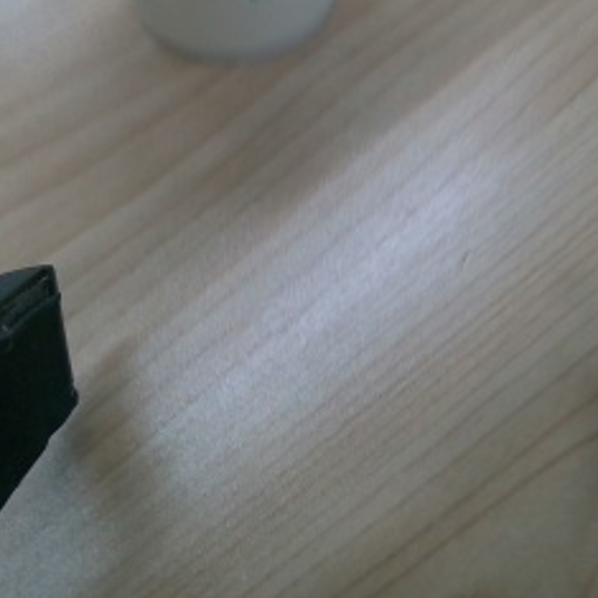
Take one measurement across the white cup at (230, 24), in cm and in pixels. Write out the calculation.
Physical size ≈ 4.4 cm
Edges: (143, 24), (321, 24)
Apparent size = 321 - 143 = 178 px
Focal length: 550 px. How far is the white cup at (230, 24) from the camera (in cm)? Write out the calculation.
Depth = focal length · physical size / apparent size = 550 · 4.4 / 178 = 13.6 cm
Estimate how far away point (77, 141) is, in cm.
12.4
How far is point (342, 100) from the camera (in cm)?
12.6
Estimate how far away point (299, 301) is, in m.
0.10
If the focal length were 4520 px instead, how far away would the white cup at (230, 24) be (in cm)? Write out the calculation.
Depth = focal length · physical size / apparent size = 4520 · 4.4 / 178 = 111.7 cm
